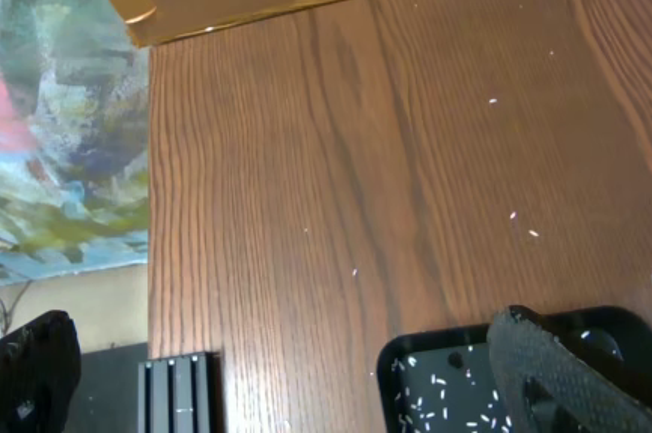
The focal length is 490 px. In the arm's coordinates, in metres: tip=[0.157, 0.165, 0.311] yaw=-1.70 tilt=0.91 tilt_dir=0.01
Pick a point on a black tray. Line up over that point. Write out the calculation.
Black tray: pixel (438, 396)
Going straight down, the gripper lands at: (349, 381)
Error right in the image ≈ 0.066 m
Error up in the image ≈ -0.011 m
Image right, in the arm's axes = (cos(yaw), sin(yaw)) = (cos(-1.70), sin(-1.70)) = (-0.129, -0.992)
Image up, in the arm's axes = (-sin(yaw), cos(yaw)) = (0.992, -0.129)
Move = error right · image right + error up · image up = 0.066 · (-0.129, -0.992) + (-0.011) · (0.992, -0.129) = (-0.019, -0.064) m
Goal = tip + move = (0.157, 0.165) + (-0.019, -0.064) = (0.138, 0.101) m
Distance to move = √((-0.019)² + (-0.064)²) = 0.067 m
Lined up to begin with (within 0.02 m)? 0.067 ≥ 0.02, so no
